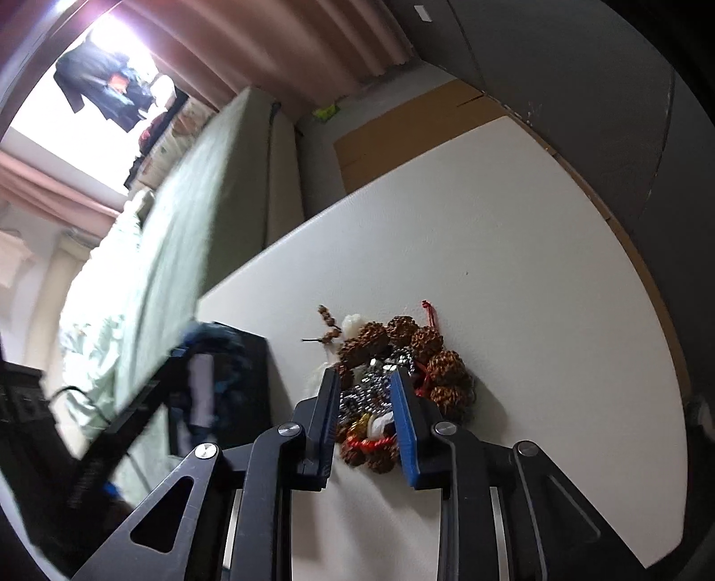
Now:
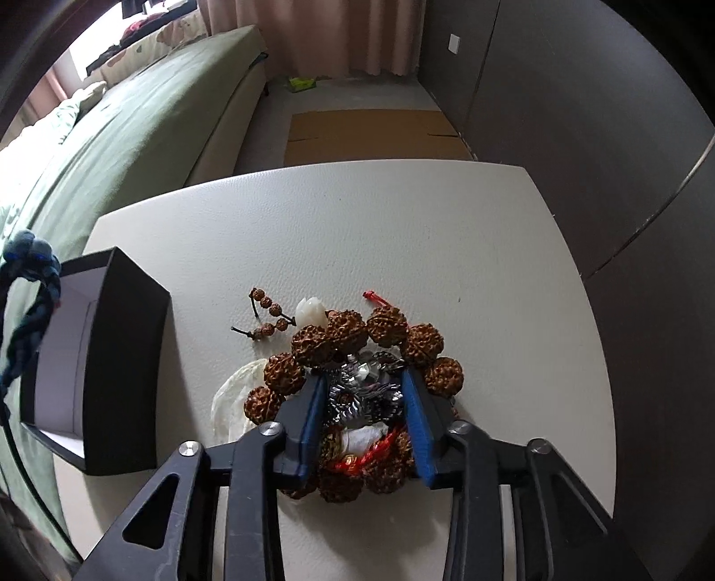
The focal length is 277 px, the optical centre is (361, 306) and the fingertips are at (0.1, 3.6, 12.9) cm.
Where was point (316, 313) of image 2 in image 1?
[354, 326]
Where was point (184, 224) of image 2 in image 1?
[260, 284]
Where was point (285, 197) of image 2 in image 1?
[324, 241]
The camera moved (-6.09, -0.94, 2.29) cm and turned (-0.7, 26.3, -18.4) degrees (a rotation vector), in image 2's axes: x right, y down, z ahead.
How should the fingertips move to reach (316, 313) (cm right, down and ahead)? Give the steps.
Match in image 1: (354, 326)
Lens distortion: small
Without the rotation = (354, 326) rotated by (0.7, -26.3, 18.4) degrees = (211, 299)
Disparity in x = 211 − 316 = -105 px
Pixels from centre = 211 − 361 = -150 px
Depth = (focal length × move right − pixels from centre × move ahead) ÷ disparity = (277 × (-6.09) − (-150) × 2.29) ÷ (-105) = (-1686.93 − (-343.5)) ÷ (-105) = -1343.43 ÷ (-105) = 12.8 cm
Right of the camera = (x − centre x) × depth ÷ focal length = (316 − 361) × 12.8 ÷ 277 = -2.1 cm
Down from the camera = (y − centre y) × depth ÷ focal length = (313 − 306) × 12.8 ÷ 277 = 0.3 cm
Offset = (right, down, depth) − fingertips = (-2.1, 0.3, 12.8) − (0.1, 3.6, 12.9) = (-2.2, -3.3, -0.1) cm
Between the fingers? no
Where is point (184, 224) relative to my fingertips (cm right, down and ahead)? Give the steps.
Match in image 1: (260, 284)
Lens distortion: too large to triangulate
Depth ≈ 18.2 cm
Right of the camera ≈ -14.3 cm
Down from the camera ≈ -6.6 cm
Offset = (right, down, depth) − fingertips = (-14.3, -6.6, 18.2) − (0.1, 3.6, 12.9) = (-14.4, -10.2, 5.3) cm
Between the fingers? no
